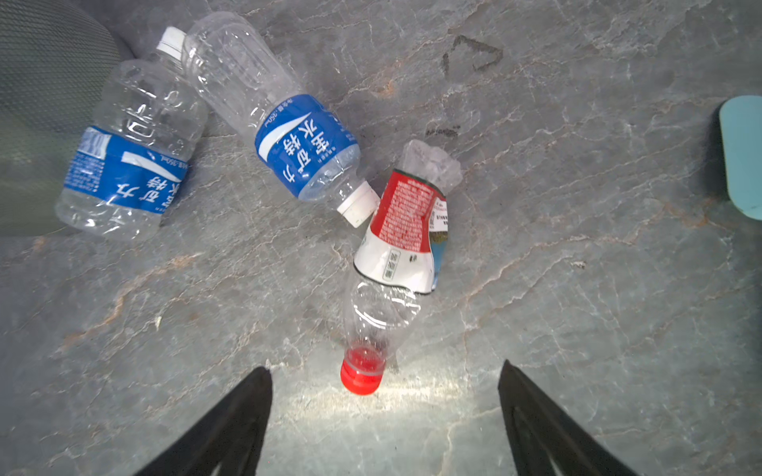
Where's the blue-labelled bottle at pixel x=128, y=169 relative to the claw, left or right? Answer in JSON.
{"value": "left"}

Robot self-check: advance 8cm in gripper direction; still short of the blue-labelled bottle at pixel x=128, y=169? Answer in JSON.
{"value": true}

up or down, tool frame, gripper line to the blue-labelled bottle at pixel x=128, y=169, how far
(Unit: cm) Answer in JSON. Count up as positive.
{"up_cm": 3.4}

